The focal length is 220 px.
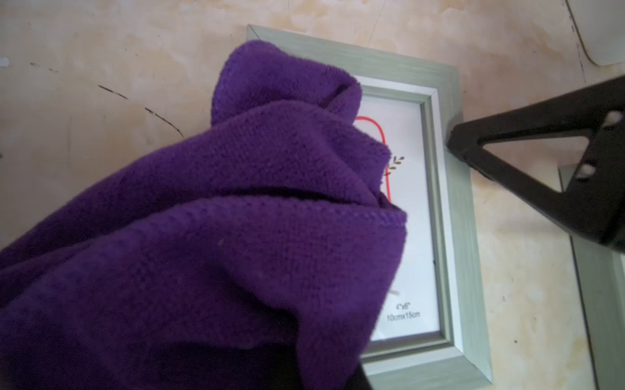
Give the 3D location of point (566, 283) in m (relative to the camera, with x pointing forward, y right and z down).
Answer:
(0.171, 0.199, 0.067)

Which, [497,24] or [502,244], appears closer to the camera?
[502,244]

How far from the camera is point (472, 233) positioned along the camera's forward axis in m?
0.150

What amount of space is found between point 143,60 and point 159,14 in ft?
0.091

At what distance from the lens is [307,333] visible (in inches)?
2.38

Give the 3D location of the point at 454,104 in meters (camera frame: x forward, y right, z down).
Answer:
(0.162, 0.105, -0.061)

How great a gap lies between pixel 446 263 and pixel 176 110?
18.2 centimetres

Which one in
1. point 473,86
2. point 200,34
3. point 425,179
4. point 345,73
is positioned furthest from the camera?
point 473,86

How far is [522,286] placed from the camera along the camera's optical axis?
15.9cm

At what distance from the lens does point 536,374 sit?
0.504 ft

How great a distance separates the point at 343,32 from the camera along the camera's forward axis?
0.148 m

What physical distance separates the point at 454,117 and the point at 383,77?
6.0 cm

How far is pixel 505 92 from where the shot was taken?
0.180m

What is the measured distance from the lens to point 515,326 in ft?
0.503

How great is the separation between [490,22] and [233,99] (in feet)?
0.753

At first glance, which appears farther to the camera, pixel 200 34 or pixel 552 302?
pixel 552 302

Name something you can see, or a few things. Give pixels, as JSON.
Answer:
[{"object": "purple cloth", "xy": [236, 235]}]

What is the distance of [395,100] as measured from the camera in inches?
5.92
